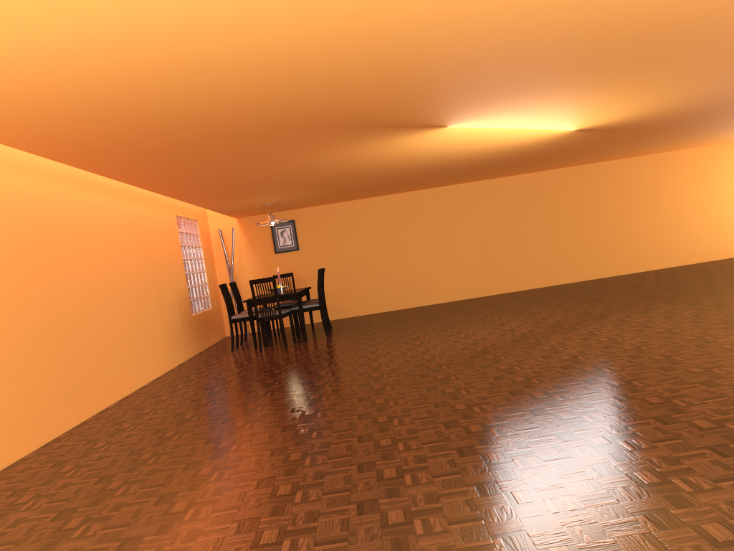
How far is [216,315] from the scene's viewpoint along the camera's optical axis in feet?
29.8

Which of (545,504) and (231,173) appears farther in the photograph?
(231,173)

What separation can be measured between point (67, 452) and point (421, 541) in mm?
2653

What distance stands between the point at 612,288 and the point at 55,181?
20.6 feet

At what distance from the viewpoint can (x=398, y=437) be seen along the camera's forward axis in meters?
2.98

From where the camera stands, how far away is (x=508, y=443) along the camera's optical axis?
8.72 ft

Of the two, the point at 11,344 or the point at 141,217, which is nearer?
the point at 11,344

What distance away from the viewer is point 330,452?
2.91 metres

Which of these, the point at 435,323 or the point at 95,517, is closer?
the point at 95,517

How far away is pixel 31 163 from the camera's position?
173 inches

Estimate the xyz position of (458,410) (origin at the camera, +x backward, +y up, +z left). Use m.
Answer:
(-3.30, -0.70, -0.47)

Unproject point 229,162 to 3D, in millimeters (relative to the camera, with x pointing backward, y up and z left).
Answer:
(-4765, 846, 1034)

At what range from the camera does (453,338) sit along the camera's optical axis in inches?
229

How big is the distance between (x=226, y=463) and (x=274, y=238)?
6.63 m

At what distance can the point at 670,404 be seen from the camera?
2832 millimetres

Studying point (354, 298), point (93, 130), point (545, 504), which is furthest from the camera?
point (354, 298)

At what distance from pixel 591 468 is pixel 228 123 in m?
2.55

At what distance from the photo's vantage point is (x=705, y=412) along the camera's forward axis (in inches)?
105

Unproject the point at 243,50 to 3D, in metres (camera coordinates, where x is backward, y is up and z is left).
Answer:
(-2.44, 0.86, 0.48)

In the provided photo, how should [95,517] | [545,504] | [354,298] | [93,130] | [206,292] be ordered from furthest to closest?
[354,298], [206,292], [93,130], [95,517], [545,504]

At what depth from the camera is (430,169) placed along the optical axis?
714cm

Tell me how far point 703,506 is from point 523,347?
2979 mm

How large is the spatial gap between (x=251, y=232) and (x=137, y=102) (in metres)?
6.58
